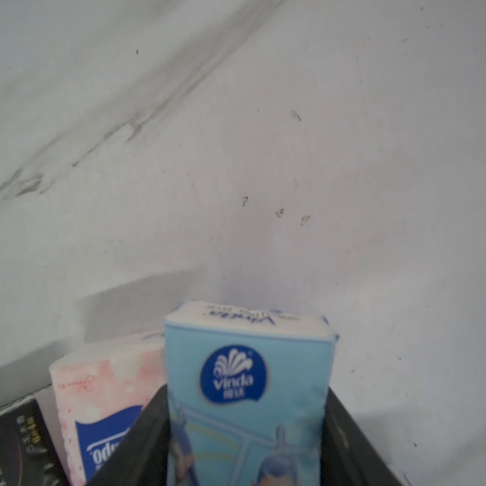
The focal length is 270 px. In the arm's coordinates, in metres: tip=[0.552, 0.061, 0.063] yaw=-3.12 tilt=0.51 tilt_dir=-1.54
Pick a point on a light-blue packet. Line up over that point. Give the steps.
Light-blue packet: pixel (245, 379)
Where the gripper would land: (247, 398)
Error right in the picture ≈ -0.001 m
Error up in the picture ≈ 0.016 m
Picture right, in the arm's axes = (cos(yaw), sin(yaw)) = (cos(-3.12), sin(-3.12)) = (-1.000, -0.022)
Picture up, in the arm's axes = (-sin(yaw), cos(yaw)) = (0.022, -1.000)
Move = error right × picture right + error up × picture up = -0.001 × (-1.000, -0.022) + 0.016 × (0.022, -1.000) = (0.001, -0.016) m
New position = tip + move = (0.552, 0.061) + (0.001, -0.016) = (0.553, 0.045) m
Distance to move = √(0.001² + (-0.016)²) = 0.016 m
Lined up already (within 0.02 m)? 0.016 < 0.02, so yes
